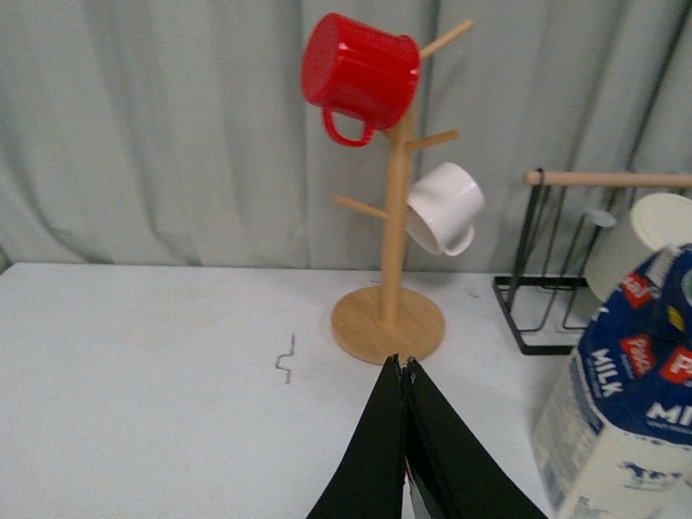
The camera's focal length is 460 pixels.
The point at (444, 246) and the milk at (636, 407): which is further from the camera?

My answer is the point at (444, 246).

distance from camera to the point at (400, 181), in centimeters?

I'd say 41.0 centimeters.

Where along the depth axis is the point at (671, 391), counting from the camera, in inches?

It's about 9.2 inches away.

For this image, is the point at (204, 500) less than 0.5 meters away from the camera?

Yes

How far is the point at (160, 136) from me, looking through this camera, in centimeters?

Somewhere near 49.9 centimeters.

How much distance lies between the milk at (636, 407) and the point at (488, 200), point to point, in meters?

About 0.317 meters.

